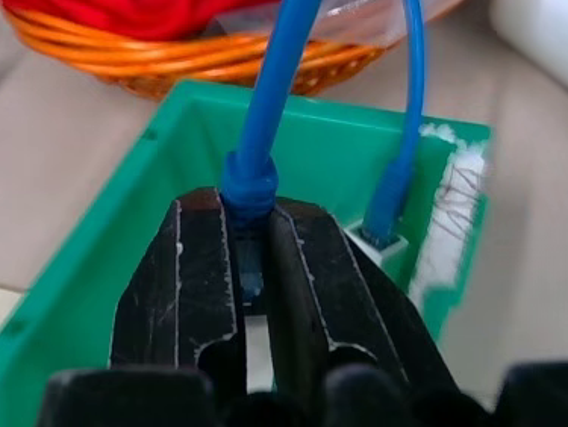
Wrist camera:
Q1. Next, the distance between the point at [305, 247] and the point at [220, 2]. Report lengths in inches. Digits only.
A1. 8.5

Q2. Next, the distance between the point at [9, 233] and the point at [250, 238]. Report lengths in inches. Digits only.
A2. 9.6

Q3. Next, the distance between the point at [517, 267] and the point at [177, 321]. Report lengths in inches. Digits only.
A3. 8.5

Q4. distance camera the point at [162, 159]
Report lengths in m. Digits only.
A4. 0.225

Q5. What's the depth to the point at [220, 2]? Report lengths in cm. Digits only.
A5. 26.9

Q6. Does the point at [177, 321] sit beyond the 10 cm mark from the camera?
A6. No.

